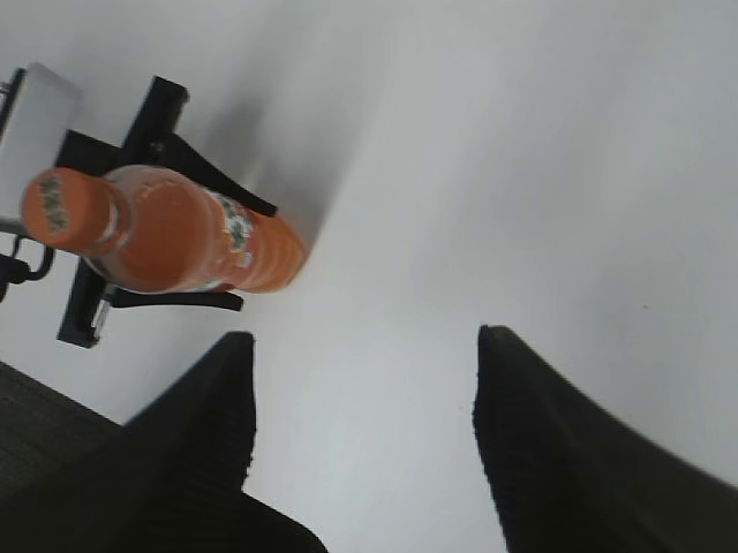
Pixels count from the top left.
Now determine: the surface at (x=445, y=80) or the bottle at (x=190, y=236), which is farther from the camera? The surface at (x=445, y=80)
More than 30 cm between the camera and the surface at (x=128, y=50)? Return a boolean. True
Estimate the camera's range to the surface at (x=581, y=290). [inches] 15.7 in
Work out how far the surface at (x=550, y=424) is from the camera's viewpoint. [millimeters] 82 mm
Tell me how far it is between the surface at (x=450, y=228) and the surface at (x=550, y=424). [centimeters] 34.0 cm
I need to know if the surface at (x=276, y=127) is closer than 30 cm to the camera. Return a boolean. False
